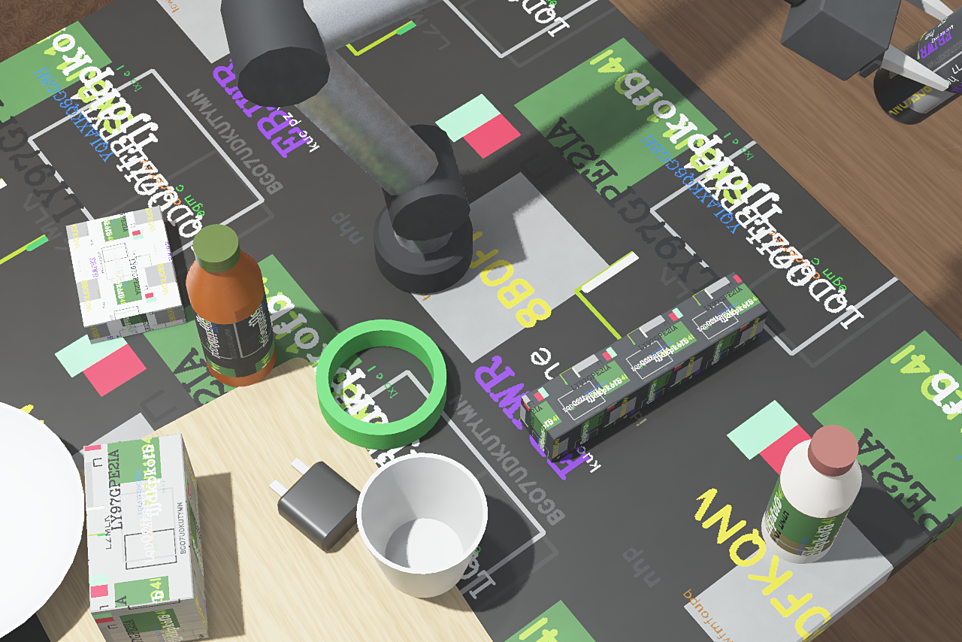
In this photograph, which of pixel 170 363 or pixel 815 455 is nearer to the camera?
pixel 815 455

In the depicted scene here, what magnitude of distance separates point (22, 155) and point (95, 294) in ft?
0.547

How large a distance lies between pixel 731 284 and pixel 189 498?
1.380ft

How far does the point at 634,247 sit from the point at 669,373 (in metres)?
0.132

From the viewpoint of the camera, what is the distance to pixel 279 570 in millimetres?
1165

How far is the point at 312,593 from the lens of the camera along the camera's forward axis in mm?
1157

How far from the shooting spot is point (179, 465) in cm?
112.1

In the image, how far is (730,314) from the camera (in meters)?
1.228

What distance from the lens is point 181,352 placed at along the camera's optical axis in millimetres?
1251

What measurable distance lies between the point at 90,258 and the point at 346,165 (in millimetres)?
214

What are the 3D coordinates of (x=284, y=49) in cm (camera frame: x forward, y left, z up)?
(100.3, 11.7, 16.1)

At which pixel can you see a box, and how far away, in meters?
(642,366), 1.206 meters

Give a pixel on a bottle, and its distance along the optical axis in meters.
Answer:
(230, 308), 1.142 meters

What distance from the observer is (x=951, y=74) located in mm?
1222

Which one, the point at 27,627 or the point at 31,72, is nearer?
the point at 27,627

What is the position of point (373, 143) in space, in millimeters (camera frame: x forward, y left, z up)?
(1123, 71, 117)

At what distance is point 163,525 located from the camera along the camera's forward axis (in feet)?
3.606

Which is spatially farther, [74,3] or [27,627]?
[74,3]

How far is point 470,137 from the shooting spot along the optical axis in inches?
53.22
